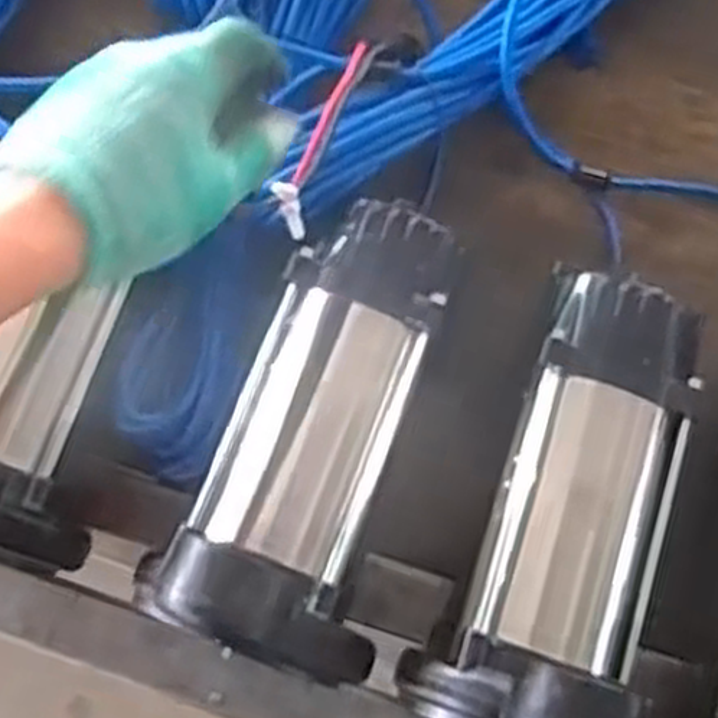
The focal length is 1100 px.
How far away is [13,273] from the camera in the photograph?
0.39m

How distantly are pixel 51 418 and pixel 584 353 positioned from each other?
10.70 inches

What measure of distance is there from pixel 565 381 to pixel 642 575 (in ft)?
0.33

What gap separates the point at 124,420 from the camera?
0.58 metres

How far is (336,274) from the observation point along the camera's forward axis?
22.89 inches

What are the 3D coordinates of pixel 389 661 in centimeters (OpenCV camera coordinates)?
(1.6, 14.4, 55.9)

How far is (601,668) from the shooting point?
0.54m

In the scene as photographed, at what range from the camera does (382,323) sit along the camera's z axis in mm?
570

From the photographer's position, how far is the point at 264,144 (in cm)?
44.9

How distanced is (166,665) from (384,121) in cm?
31.4

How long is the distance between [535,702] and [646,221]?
0.31 metres

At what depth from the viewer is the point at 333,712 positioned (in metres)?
0.59

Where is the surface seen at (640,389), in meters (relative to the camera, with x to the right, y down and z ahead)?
(0.144, 0.014, 0.564)

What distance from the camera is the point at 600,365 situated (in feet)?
1.84

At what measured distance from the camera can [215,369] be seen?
0.59 meters

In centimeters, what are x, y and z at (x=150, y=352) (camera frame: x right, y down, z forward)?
(-11.0, -0.5, 59.0)
